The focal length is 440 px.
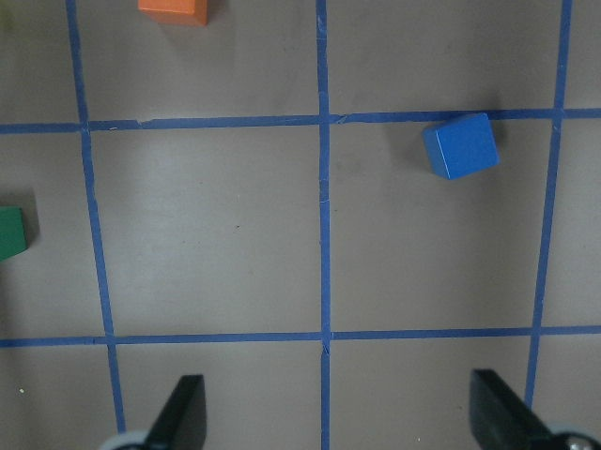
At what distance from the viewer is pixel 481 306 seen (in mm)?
489

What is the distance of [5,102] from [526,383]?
64.9 centimetres

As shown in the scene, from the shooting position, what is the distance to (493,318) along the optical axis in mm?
492

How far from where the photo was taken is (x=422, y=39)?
42.9 cm

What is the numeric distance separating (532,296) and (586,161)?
0.155 metres

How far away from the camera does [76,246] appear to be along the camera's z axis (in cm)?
47.5

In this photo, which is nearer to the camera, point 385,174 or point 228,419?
point 385,174

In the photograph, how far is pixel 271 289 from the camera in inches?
19.11

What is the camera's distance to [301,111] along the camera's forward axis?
1.456ft

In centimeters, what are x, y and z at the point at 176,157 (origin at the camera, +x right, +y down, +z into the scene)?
(-13.1, -7.0, 45.4)

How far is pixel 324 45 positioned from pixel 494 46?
168 millimetres

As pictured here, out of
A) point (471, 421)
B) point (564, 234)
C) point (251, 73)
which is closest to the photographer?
point (471, 421)

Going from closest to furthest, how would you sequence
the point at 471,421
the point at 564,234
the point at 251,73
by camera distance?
the point at 471,421
the point at 251,73
the point at 564,234

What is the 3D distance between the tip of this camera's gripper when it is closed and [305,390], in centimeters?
37.8

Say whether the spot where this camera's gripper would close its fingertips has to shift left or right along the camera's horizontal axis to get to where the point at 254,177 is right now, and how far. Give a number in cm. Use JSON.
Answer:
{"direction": "left", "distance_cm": 6.2}

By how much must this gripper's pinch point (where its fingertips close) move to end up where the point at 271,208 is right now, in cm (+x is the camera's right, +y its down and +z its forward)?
(-4.4, -7.5, 30.6)

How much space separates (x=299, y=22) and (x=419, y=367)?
1.298 feet

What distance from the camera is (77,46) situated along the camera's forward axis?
16.95 inches

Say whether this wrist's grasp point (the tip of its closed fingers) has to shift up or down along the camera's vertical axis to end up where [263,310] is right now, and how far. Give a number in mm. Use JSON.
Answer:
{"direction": "down", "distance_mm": 39}

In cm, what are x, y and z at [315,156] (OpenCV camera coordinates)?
(1.3, -7.2, 45.4)

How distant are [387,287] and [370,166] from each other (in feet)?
0.445

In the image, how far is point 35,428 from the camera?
525mm

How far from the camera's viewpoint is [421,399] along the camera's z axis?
1.688 feet

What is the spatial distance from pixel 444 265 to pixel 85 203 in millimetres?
392

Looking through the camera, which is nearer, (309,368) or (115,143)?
(115,143)

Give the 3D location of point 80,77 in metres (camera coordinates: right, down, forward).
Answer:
(-0.223, -0.149, 0.437)

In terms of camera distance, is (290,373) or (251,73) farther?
(290,373)
